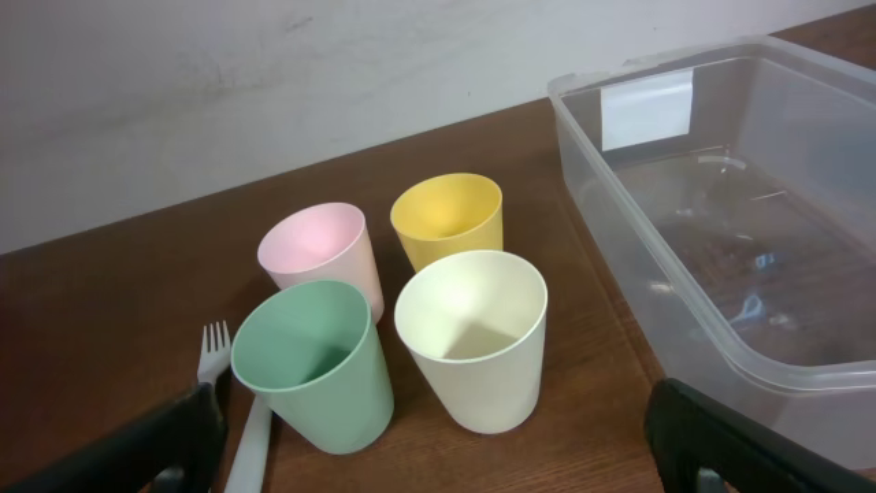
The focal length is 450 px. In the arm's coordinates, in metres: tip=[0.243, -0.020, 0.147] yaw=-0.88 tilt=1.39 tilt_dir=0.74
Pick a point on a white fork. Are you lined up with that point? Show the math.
White fork: pixel (212, 352)
Spot straight below the gripper: below the picture
Offset right in the picture ≈ -0.220 m
Offset up in the picture ≈ 0.174 m
Picture right, in the arm's axes = (cos(yaw), sin(yaw)) = (cos(-0.88), sin(-0.88)) = (0.637, -0.771)
Picture up, in the arm's axes = (-sin(yaw), cos(yaw)) = (0.771, 0.637)
Move = offset right · picture right + offset up · picture up = -0.220 · (0.637, -0.771) + 0.174 · (0.771, 0.637) = (-0.006, 0.280) m
Goal = tip + move = (0.243, -0.020) + (-0.006, 0.280) = (0.237, 0.260) m
Length of the move = √((-0.006)² + 0.280²) = 0.280 m
Lined up (within 0.02 m)? 0.280 ≥ 0.02, so no
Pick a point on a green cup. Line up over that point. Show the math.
Green cup: pixel (314, 363)
Spot straight below the gripper: below the picture
Offset right in the picture ≈ -0.114 m
Offset up in the picture ≈ 0.132 m
Picture right, in the arm's axes = (cos(yaw), sin(yaw)) = (cos(-0.88), sin(-0.88)) = (0.637, -0.771)
Picture up, in the arm's axes = (-sin(yaw), cos(yaw)) = (0.771, 0.637)
Move = offset right · picture right + offset up · picture up = -0.114 · (0.637, -0.771) + 0.132 · (0.771, 0.637) = (0.029, 0.172) m
Goal = tip + move = (0.243, -0.020) + (0.029, 0.172) = (0.272, 0.152) m
Length of the move = √(0.029² + 0.172²) = 0.174 m
Lined up already (within 0.02 m)? 0.174 ≥ 0.02, so no
